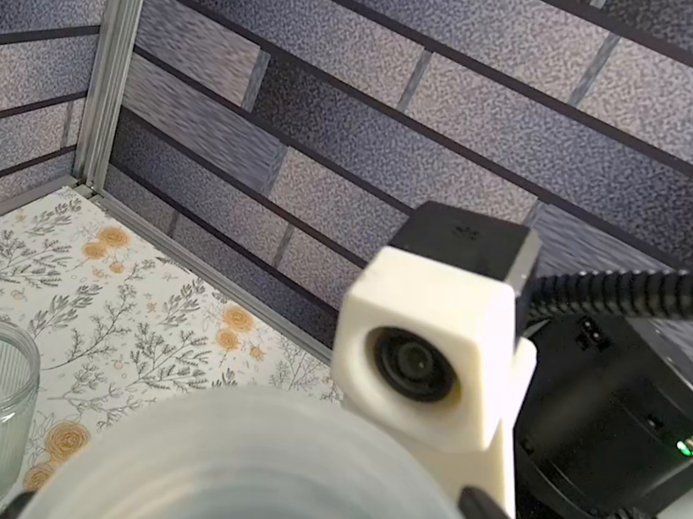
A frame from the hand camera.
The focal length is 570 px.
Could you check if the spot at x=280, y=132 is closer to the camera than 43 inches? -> yes
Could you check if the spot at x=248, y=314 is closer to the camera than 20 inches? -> no
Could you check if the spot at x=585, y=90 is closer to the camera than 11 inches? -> no
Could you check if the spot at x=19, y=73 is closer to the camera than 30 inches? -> yes
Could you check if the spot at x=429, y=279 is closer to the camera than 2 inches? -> no
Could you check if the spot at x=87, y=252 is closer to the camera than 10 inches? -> no
